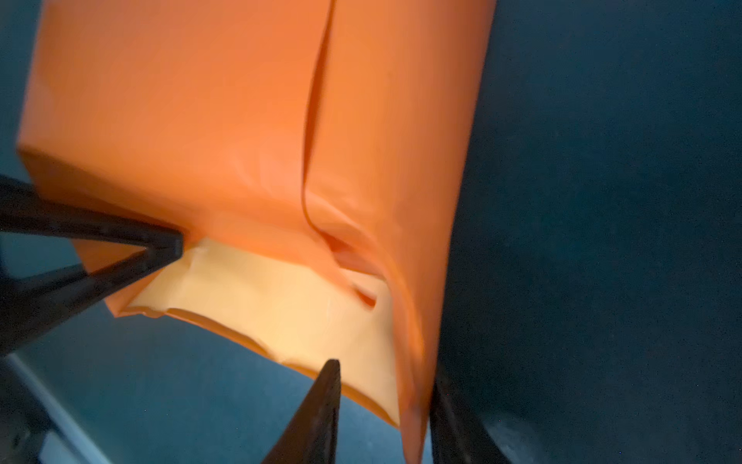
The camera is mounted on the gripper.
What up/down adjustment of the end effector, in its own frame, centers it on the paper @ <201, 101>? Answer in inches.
up 3.3

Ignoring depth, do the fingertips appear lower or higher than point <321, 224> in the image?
lower

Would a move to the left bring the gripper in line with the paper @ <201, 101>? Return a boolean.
true

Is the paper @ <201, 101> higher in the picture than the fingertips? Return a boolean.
true

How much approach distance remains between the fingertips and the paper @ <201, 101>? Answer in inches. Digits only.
1.0

